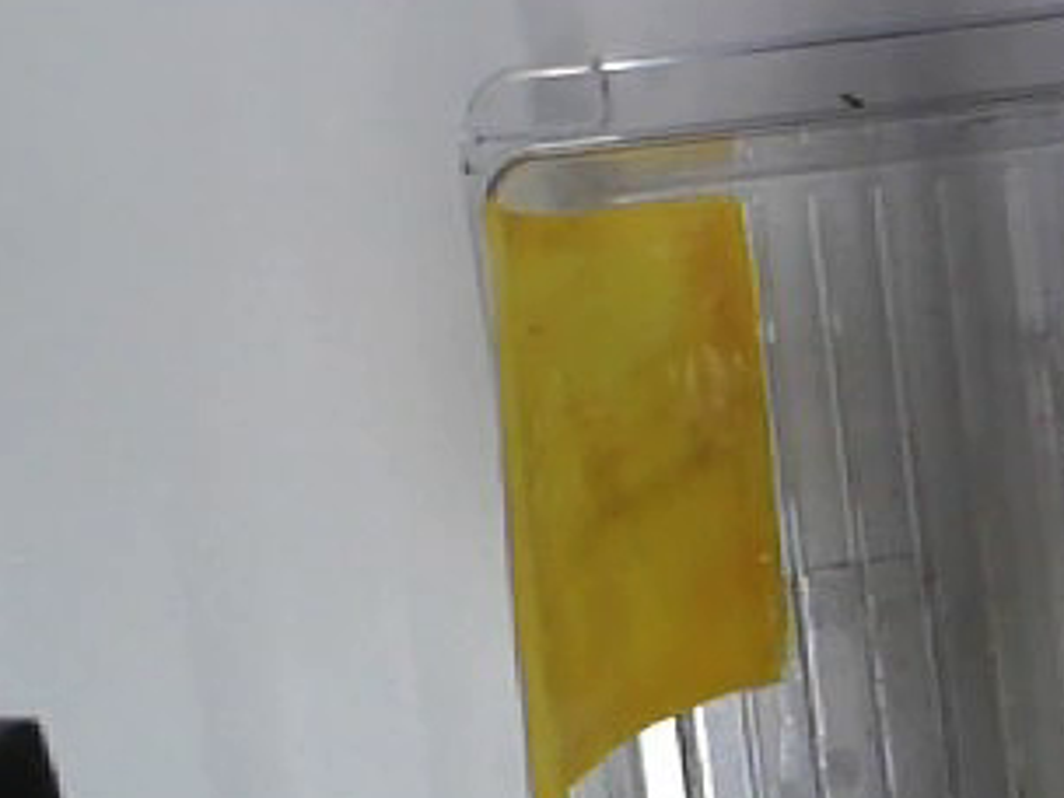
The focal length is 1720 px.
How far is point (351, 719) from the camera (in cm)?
29.1
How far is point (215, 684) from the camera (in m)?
0.291
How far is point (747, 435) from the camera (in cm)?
28.4
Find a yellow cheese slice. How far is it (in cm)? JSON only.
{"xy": [638, 470], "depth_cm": 27.2}
